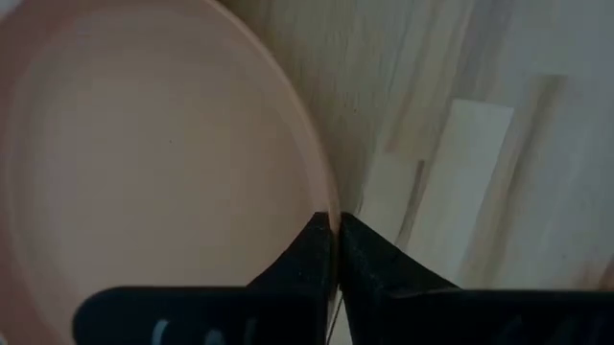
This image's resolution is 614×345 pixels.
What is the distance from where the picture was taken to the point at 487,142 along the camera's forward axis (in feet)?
0.718

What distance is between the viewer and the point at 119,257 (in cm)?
15.4

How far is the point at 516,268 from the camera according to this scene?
0.765 feet

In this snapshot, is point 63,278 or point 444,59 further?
point 444,59

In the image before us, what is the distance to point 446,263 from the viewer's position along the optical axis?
24.6 centimetres

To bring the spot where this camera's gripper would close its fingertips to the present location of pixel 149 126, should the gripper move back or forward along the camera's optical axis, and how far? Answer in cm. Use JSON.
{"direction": "forward", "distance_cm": 3.2}

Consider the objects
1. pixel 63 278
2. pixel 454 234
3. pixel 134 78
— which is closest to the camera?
pixel 134 78

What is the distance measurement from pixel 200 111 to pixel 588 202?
25.5 cm

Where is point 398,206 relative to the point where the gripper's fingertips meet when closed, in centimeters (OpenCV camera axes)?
(6.0, 0.5, 13.6)

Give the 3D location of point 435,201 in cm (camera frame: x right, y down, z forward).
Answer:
(9.6, 2.0, 23.7)

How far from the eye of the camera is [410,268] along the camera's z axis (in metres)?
0.067

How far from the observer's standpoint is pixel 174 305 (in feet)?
0.115

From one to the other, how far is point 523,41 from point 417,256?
16.9 cm

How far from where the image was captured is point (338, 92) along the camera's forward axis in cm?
23.8

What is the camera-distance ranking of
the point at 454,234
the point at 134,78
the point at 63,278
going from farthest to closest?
the point at 454,234 → the point at 63,278 → the point at 134,78

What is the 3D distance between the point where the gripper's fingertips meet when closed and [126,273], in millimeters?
115

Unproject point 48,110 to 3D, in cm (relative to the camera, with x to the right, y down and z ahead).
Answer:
(-12.7, -3.2, 14.9)

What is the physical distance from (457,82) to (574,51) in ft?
0.227

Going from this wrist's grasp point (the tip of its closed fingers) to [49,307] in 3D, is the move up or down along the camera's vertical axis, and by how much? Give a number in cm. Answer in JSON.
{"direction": "down", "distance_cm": 4.9}

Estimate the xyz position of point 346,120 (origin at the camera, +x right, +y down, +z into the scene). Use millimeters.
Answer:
(29, -43, 241)

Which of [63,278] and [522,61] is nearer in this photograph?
[63,278]

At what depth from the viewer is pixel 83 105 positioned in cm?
14.6

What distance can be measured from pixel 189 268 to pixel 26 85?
11.6 centimetres

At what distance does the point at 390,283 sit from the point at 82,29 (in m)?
0.161

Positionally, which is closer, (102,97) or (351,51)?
(102,97)

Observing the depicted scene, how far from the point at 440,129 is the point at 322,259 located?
0.609ft

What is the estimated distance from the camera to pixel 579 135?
204mm
